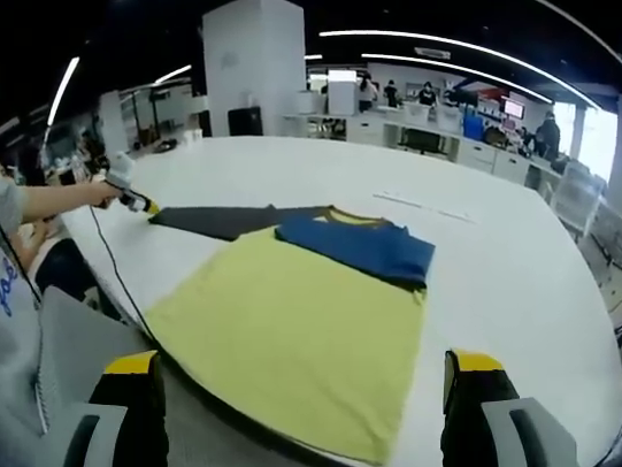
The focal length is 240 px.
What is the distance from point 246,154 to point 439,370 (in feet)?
3.416

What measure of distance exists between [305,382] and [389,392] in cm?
9.3

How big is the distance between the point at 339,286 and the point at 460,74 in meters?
7.295

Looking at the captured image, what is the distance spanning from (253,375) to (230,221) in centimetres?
36.3

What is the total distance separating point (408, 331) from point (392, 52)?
7207mm

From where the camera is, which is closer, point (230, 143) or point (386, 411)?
point (386, 411)

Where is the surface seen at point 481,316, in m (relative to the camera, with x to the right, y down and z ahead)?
(0.257, 0.119, 0.284)

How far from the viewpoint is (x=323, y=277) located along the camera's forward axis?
14.44 inches

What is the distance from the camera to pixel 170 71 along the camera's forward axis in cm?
454.0

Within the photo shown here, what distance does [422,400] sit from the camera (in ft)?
0.647

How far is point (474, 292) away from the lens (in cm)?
32.6

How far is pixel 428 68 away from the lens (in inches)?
194.46

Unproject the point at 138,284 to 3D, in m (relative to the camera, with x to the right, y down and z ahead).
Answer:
(-0.309, 0.087, 0.349)

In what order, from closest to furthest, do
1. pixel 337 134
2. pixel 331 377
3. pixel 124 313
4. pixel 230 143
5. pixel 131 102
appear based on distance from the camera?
pixel 331 377 → pixel 124 313 → pixel 230 143 → pixel 337 134 → pixel 131 102

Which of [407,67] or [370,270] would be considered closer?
[370,270]

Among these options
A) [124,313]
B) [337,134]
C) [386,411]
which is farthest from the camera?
[337,134]

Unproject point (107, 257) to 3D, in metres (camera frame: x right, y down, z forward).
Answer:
(-0.472, 0.046, 0.418)

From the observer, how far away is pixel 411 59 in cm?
495.7

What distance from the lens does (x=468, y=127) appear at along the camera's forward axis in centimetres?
191.0

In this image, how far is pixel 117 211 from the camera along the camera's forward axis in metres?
0.624

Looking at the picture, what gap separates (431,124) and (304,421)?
2634mm

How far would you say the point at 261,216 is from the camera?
535 millimetres

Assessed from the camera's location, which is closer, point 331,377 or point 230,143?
point 331,377
